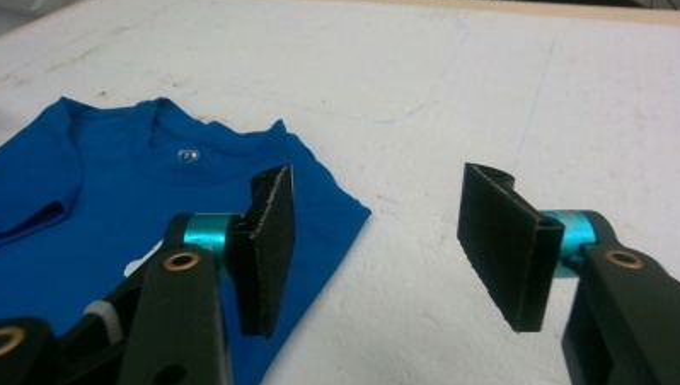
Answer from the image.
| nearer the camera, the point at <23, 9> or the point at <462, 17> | The point at <462, 17>. |
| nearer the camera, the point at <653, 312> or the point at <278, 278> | The point at <653, 312>. |
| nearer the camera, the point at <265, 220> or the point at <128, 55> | The point at <265, 220>. |
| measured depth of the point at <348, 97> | 29.2 centimeters. |
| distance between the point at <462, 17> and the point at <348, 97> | 16.4 centimeters. |
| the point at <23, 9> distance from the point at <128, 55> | 169.5 centimeters. |
